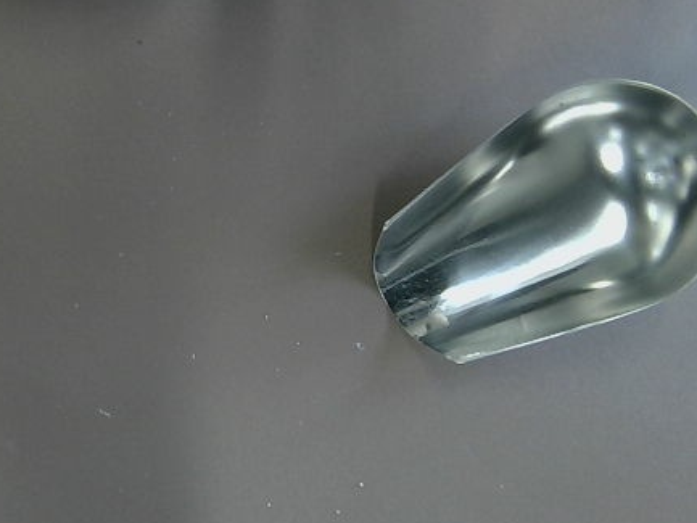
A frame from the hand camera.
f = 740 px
1. Distance of the point at (198, 42) relative to the metal scoop at (559, 216)?
Around 17.8 cm.
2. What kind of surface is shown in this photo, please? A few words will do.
A plain grey surface
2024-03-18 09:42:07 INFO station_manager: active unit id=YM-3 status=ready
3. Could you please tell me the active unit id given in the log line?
YM-3
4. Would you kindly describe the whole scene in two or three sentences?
A shiny, silver-coloured metal scoop lies on the right side of a plain grey surface, partly cut off by the edge of the photo. Small pale specks are scattered over the surface, and the rest of it is mostly empty.
5. I need the actual distance from the point at (528, 448) to the point at (554, 499), not the on-screen one.
Straight line: 2.7 cm.
6. Depth reading at the metal scoop at (559, 216)?
The metal scoop at (559, 216) sits about 32.9 cm away.
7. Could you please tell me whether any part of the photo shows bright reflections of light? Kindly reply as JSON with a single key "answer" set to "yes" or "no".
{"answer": "yes"}
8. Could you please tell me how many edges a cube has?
A cube has twelve edges.
